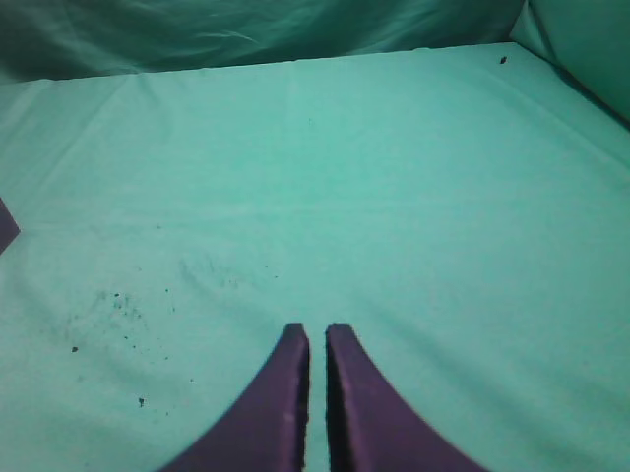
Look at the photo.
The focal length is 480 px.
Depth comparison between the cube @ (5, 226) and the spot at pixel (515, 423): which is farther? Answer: the cube @ (5, 226)
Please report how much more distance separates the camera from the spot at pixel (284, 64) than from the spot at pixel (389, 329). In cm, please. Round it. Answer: 38 centimetres
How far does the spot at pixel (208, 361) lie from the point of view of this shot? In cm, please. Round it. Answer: 28 centimetres
